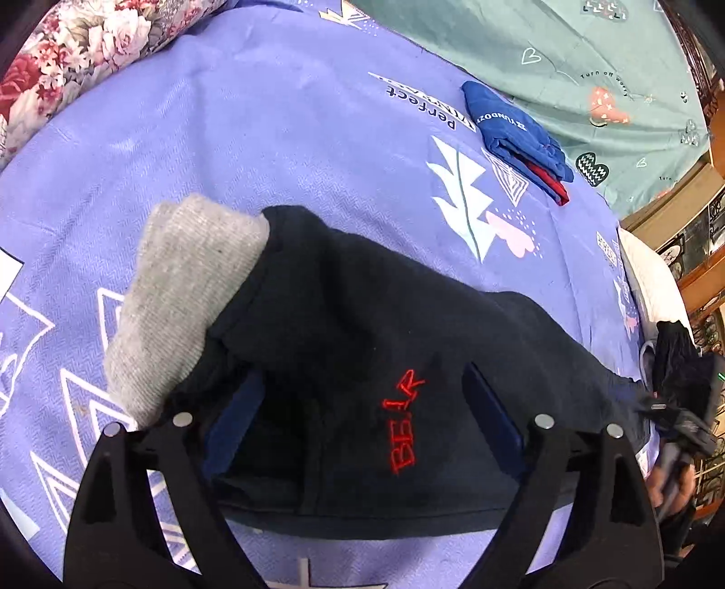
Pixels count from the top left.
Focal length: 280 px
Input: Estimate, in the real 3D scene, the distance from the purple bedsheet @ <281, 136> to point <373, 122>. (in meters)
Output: About 0.104 m.
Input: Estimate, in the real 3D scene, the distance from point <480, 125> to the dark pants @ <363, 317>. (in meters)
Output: About 0.386 m.
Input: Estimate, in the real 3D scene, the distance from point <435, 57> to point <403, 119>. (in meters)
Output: About 0.304 m.
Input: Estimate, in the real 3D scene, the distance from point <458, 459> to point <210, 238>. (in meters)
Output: About 0.153 m.
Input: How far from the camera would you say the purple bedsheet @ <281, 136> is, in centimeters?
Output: About 19.4 cm.
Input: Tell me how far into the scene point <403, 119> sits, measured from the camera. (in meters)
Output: About 0.271 m.
